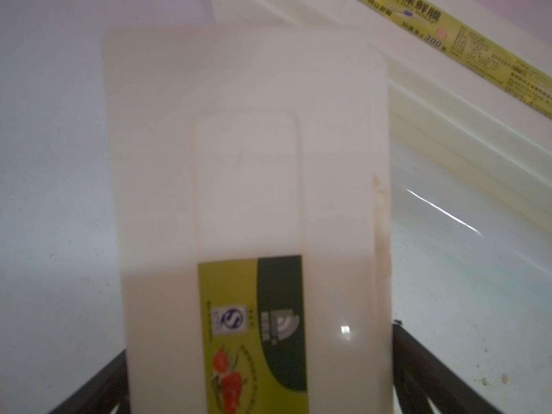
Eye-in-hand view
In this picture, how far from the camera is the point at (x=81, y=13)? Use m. 0.231 meters
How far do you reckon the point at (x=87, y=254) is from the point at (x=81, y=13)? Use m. 0.223 meters
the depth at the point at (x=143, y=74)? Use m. 0.064 meters
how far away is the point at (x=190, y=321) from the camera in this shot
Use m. 0.066 meters
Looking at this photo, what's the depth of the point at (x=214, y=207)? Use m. 0.065 meters
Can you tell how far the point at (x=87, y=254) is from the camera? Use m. 0.196 meters
